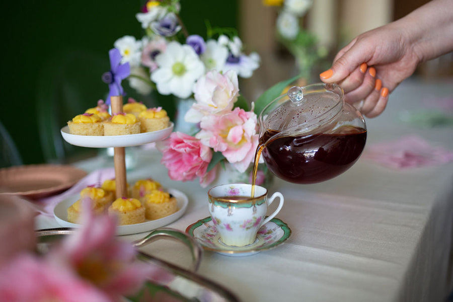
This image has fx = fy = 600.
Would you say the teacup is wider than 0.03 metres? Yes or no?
Yes.
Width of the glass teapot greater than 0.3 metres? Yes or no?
No.
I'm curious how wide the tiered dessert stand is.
0.203 metres.
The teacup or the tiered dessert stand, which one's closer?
The teacup.
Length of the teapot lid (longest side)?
0.123 metres.
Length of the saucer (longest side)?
0.136 metres.
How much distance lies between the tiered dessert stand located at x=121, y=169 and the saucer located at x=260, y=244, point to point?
0.263 metres.
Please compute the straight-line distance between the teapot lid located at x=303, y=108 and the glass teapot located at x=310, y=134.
0.064 metres.
